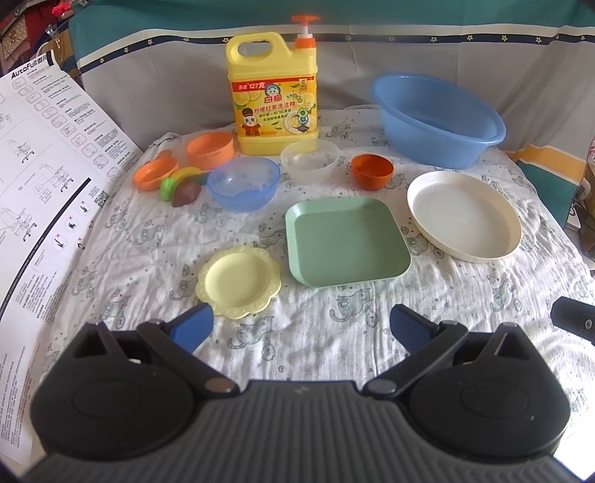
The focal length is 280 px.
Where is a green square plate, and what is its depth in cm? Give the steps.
Pixel: (346, 240)
Edges: (287, 246), (401, 234)
Size in pixels = √((401 - 287)² + (246 - 234)²) = 115 px
True size ≈ 14.5 cm
Distance = focal length × true size / size in pixels = 280 × 14.5 / 115 = 35.3 cm
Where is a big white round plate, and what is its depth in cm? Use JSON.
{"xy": [463, 214], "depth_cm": 36.4}
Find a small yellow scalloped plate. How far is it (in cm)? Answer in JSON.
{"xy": [238, 281], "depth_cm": 30.7}
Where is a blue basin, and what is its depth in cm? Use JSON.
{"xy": [436, 118], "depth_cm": 53.7}
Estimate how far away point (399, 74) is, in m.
0.497
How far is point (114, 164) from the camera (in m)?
0.545
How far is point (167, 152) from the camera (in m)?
0.527
